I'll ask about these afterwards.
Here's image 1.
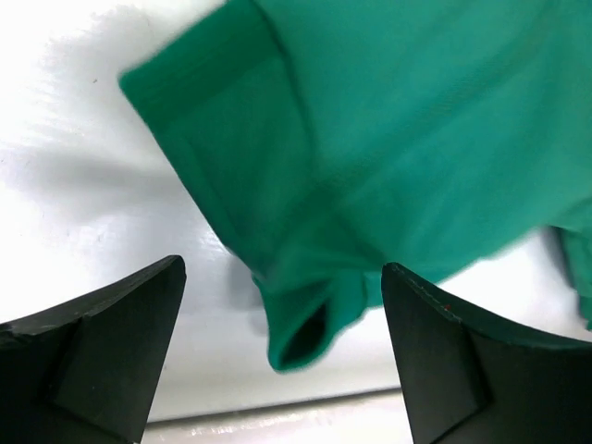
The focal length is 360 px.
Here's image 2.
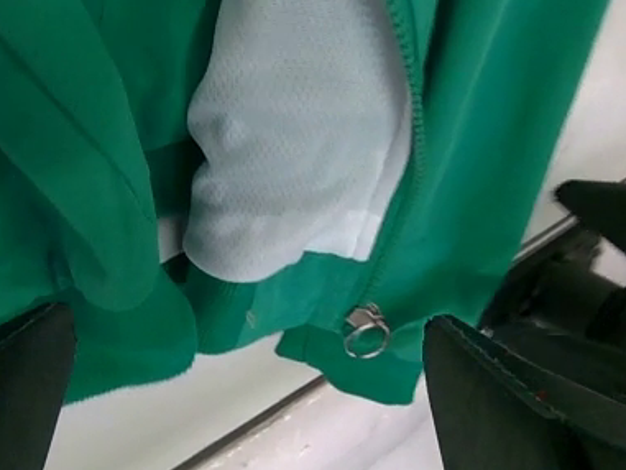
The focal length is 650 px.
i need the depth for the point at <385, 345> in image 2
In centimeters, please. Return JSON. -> {"result_cm": 29.5}
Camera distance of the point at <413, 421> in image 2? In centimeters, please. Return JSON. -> {"result_cm": 53.8}
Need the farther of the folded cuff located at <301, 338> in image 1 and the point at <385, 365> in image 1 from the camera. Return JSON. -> {"result": "point at <385, 365> in image 1"}
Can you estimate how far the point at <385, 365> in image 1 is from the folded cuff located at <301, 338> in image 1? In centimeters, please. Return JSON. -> {"result_cm": 15.4}
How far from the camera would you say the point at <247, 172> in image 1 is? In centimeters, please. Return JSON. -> {"result_cm": 18.3}
